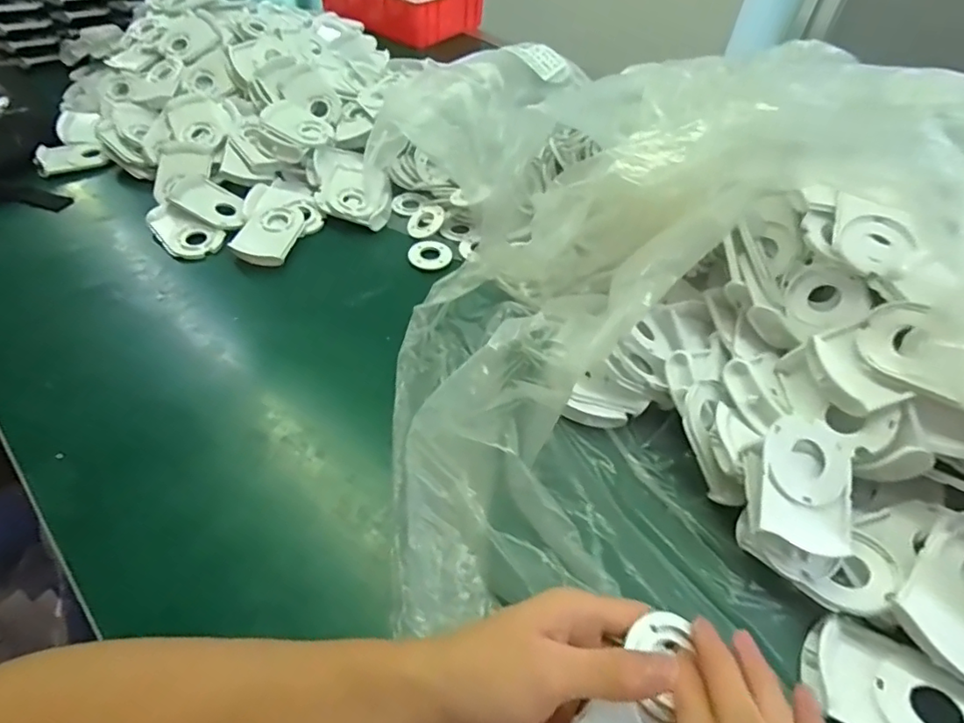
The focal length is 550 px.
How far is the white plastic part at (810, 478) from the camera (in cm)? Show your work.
Endpoints: (806, 418), (803, 551)
Physical size ≈ 8.2 cm
Apparent size = sqrt((806 - 803)^2 + (551 - 418)^2) = 133 px
Depth = focal length * physical size / apparent size = 550 * 8.2 / 133 = 33.9 cm
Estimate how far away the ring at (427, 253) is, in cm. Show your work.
Endpoints: (407, 256), (453, 256)
Physical size ≈ 4.9 cm
Apparent size = 453 - 407 = 46 px
Depth = focal length * physical size / apparent size = 550 * 4.9 / 46 = 58.6 cm
